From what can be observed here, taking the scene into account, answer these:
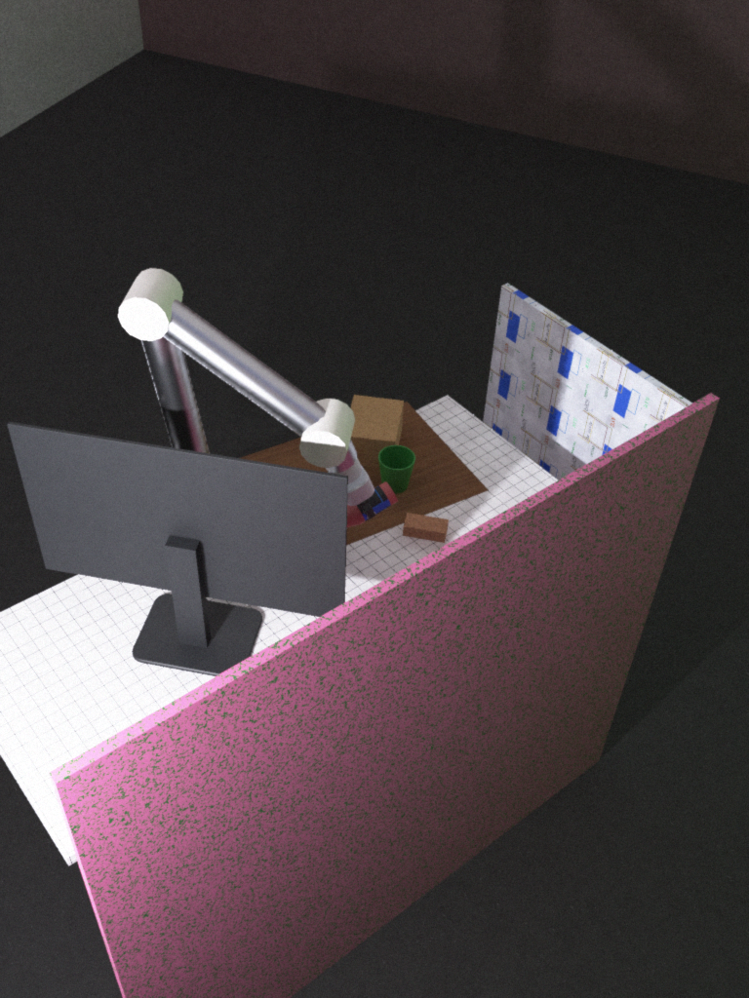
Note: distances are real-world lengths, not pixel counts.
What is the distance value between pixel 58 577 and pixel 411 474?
1357 millimetres

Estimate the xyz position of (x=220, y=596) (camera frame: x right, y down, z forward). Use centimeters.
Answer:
(-28.1, 17.9, 193.8)

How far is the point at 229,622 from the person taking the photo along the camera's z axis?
205.7 centimetres

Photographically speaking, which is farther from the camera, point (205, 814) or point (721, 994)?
point (721, 994)

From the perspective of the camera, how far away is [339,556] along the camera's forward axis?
70.89 inches

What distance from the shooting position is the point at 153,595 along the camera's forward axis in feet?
6.93

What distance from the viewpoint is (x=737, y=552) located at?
3.34m

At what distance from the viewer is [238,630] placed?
2.04 metres

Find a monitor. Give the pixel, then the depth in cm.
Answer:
(187, 536), 184.2 cm

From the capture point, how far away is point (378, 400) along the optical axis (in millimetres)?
2447

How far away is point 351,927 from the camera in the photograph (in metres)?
2.31

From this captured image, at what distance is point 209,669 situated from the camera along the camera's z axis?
197.5cm

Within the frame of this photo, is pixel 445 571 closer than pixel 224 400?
Yes

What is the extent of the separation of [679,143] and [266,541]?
413.0cm

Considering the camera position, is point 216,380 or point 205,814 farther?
point 216,380

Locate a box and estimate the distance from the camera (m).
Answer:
[375, 427], 2.377 m

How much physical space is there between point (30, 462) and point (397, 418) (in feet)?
2.91

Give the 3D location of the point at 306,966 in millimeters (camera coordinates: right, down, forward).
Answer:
(-145, 1002, 2270)

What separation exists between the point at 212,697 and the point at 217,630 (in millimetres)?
610
